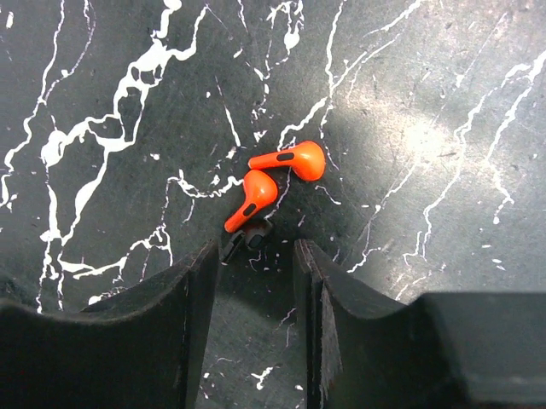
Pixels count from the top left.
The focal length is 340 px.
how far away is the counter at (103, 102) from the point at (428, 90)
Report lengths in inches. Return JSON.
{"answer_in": 5.8}
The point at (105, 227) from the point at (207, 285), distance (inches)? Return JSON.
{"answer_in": 3.3}
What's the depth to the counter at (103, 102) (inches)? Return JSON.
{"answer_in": 6.4}
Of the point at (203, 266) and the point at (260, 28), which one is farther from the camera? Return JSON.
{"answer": "point at (260, 28)"}
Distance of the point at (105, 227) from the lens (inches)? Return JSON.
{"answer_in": 6.9}
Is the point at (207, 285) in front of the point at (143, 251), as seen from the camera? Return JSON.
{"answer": true}
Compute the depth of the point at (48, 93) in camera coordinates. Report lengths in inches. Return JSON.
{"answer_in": 6.5}
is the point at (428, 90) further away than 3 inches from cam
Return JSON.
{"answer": true}
